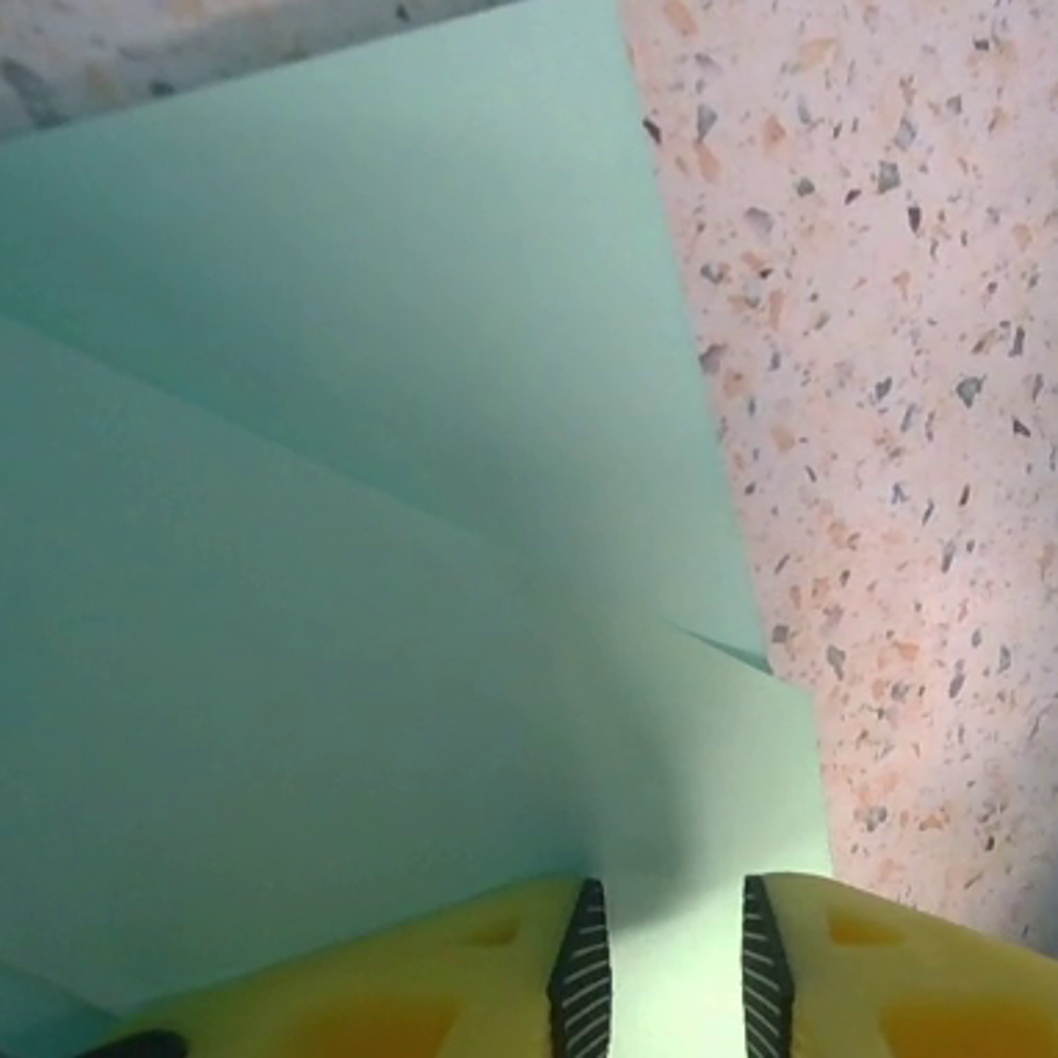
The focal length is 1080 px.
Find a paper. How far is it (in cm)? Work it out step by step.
Location: (153, 707)
Endpoints: (117, 1009), (358, 486)
Size in pixels = √((358 − 117)² + (1009 − 486)²) = 576 px
True size ≈ 3.7 cm
Depth = focal length × true size ÷ size in pixels = 1080 × 3.7 ÷ 576 = 6.9 cm
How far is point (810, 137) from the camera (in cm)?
9.4
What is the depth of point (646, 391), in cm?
8.6
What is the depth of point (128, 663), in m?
0.064
